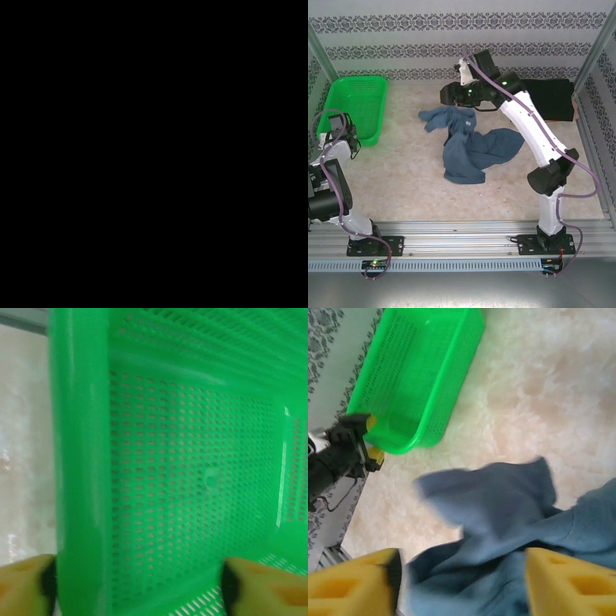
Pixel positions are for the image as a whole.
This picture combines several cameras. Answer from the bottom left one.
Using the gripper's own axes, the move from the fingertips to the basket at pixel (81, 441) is 15 mm to the left, 48 mm up and 4 mm back.
